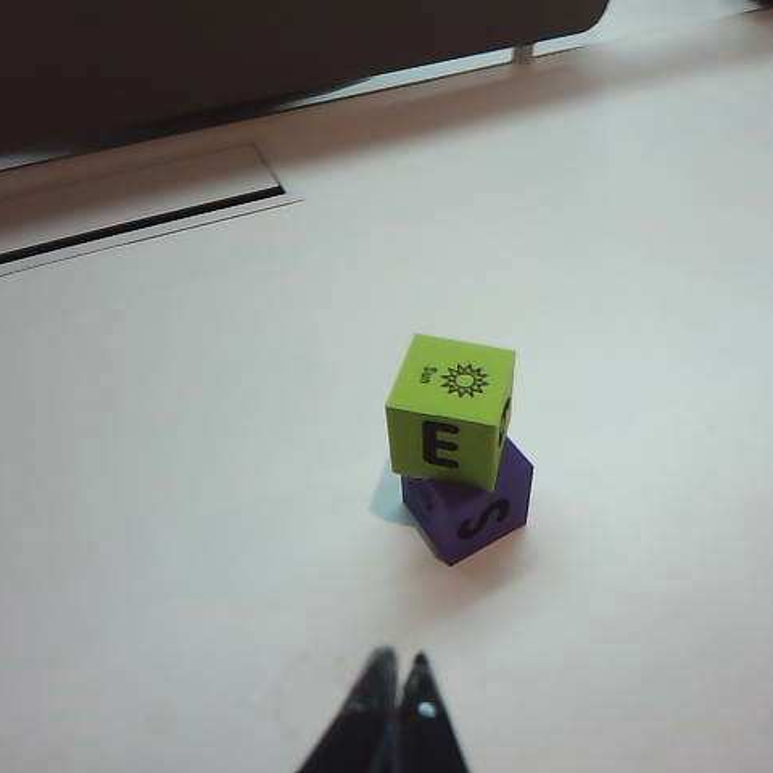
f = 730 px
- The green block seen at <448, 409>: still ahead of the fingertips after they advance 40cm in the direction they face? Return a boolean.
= False
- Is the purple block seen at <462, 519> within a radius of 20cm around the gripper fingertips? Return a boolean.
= False
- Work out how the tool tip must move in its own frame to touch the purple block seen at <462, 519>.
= 0.2cm right / 14.9cm down / 21.5cm forward
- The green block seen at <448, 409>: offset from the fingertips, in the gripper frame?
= 0.4cm left / 8.5cm down / 21.3cm forward
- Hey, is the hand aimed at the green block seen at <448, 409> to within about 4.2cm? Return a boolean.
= False
